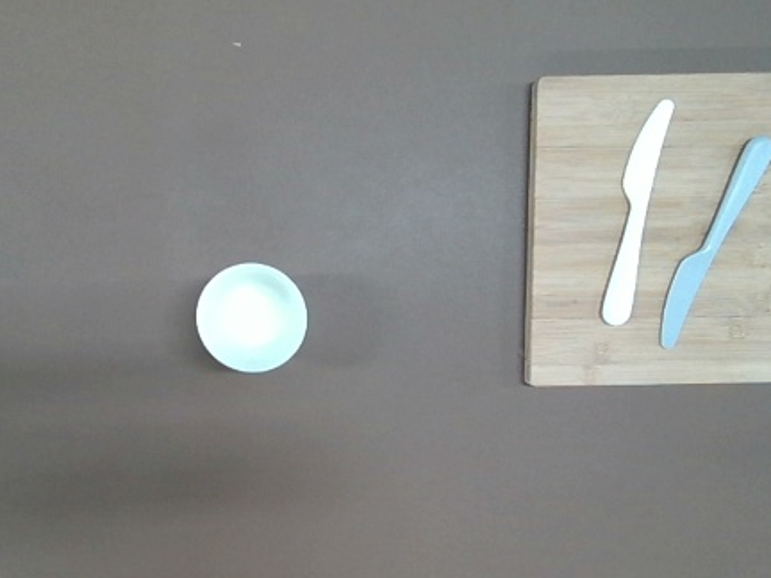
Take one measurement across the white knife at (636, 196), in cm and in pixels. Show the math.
True size ≈ 16.8 cm
Endpoints: (610, 324), (656, 106)
Size in the image = √((656 - 610)² + (324 - 106)²) = 223 px
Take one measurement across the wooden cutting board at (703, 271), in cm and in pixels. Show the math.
True size ≈ 23.7 cm
Endpoints: (703, 75), (703, 382)
Size in the image = 382 - 75 = 307 px
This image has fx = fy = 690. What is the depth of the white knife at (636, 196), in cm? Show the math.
Distance = focal length × true size / size in the image = 690 × 16.8 / 223 = 52.0 cm
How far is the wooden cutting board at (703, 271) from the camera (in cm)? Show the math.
Distance = focal length × true size / size in the image = 690 × 23.7 / 307 = 53.3 cm
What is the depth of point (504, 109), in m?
0.54
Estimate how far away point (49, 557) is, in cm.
59.0
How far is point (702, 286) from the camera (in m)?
0.54
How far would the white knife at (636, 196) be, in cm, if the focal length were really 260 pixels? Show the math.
Distance = focal length × true size / size in the image = 260 × 16.8 / 223 = 19.6 cm
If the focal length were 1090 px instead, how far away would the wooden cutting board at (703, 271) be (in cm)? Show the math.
Distance = focal length × true size / size in the image = 1090 × 23.7 / 307 = 84.1 cm
